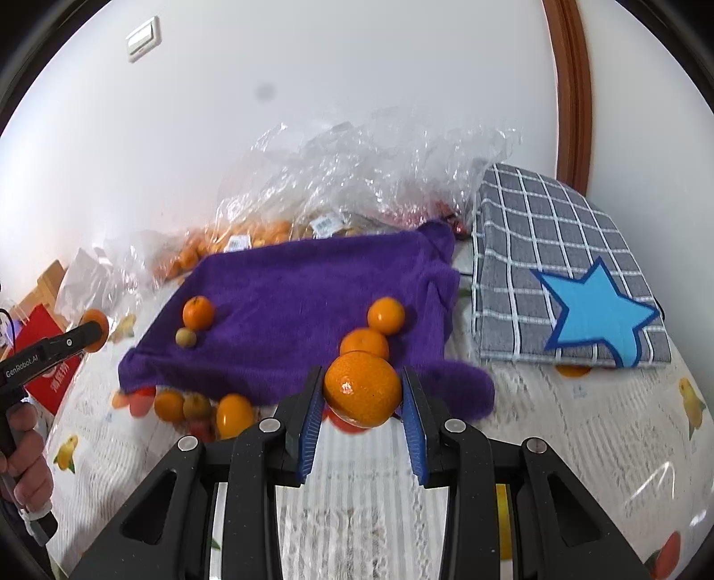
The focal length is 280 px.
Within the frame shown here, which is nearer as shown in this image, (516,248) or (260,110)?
(516,248)

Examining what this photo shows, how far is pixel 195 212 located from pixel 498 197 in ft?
1.840

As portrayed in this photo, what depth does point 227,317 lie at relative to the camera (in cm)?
30.9

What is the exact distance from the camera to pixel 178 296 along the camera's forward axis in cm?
31.6

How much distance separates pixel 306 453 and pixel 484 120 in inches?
21.54

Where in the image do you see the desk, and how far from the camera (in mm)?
[580,437], 141 mm

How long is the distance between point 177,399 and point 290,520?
0.151 metres

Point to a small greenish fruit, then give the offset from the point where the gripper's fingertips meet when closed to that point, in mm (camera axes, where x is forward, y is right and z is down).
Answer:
(185,336), offset (136, -202, 2)

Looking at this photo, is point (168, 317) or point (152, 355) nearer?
point (152, 355)

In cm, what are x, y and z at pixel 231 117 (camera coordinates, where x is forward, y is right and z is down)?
(37.4, -23.7, -33.7)

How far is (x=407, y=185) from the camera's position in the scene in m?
0.345

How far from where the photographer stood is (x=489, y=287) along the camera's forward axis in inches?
10.20

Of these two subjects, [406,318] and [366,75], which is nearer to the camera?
[406,318]

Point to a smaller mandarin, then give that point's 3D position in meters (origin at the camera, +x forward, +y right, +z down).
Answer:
(361, 387), at (0.101, 0.000, 0.032)

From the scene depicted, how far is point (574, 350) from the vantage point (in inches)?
7.07

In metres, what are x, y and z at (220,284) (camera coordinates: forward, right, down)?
(0.362, -0.205, -0.027)

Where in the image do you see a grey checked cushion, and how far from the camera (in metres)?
(557, 249), 0.268 metres

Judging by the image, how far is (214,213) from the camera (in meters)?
0.485

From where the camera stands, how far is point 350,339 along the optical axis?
0.220m

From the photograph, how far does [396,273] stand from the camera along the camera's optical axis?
1.033ft

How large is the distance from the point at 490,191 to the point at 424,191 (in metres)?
0.092
